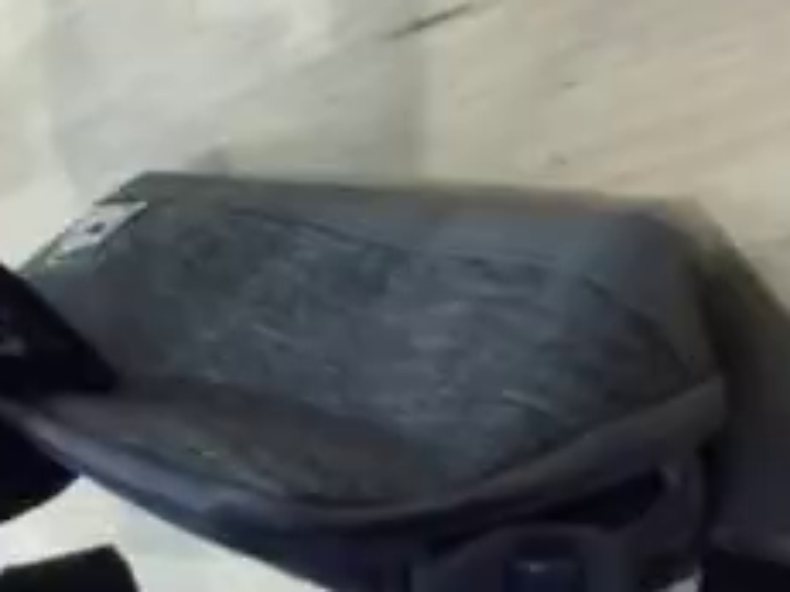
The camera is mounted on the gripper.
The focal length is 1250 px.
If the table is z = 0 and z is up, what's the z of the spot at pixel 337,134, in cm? 0.0
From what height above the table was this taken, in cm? 19.9
